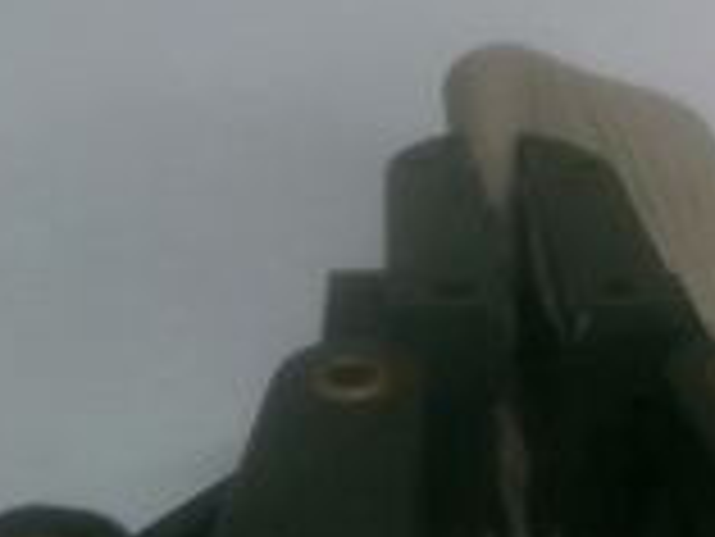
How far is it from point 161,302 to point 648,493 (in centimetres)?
12.1

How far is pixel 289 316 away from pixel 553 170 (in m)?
0.094

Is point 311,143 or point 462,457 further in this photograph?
point 311,143

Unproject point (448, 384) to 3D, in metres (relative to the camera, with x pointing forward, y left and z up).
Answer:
(0.080, -0.007, -0.009)

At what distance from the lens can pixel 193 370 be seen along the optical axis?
0.589ft

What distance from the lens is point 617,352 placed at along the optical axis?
7.7 cm

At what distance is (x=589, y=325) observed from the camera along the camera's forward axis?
0.077 meters

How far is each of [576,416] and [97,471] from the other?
0.367ft

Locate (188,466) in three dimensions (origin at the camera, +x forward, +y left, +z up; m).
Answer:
(0.173, 0.028, -0.033)

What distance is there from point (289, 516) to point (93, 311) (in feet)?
0.424

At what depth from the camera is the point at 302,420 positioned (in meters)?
0.069

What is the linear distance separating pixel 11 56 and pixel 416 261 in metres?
0.146

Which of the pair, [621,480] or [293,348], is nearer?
[621,480]

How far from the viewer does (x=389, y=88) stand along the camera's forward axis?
211mm

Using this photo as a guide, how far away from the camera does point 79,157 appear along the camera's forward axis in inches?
7.65

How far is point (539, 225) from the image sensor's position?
9.0 centimetres

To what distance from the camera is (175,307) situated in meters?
0.184

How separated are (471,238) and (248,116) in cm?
12.3

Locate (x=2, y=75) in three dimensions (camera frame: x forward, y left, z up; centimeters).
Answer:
(19.9, 7.2, 4.0)

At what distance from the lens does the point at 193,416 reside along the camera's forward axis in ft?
0.578
